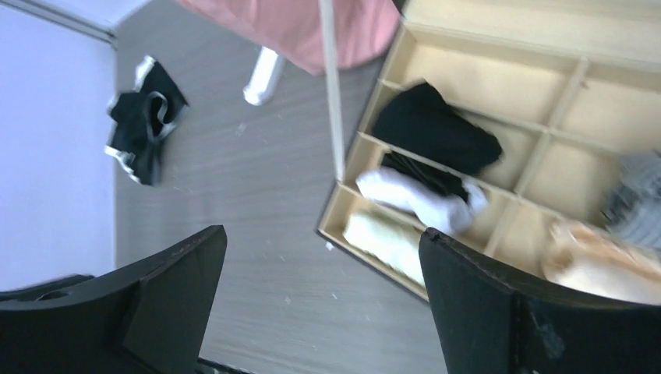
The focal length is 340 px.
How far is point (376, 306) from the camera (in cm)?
39.3
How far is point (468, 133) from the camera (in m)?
0.28
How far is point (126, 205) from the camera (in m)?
0.74
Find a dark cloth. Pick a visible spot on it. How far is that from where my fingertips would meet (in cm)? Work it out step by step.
Where the fingertips would meet: at (319, 232), depth ≈ 14.9 cm
Dark cloth: at (418, 125), depth ≈ 29.9 cm
Ahead = object depth - fingertip depth = 29.9 - 14.9 = 15.0 cm
Right of the fingertips ≈ 8.5 cm
Down from the fingertips ≈ -7.7 cm
Distance = sqrt(ahead^2 + right^2 + down^2) = sqrt(15.0^2 + 8.5^2 + (-7.7)^2) = 18.9 cm
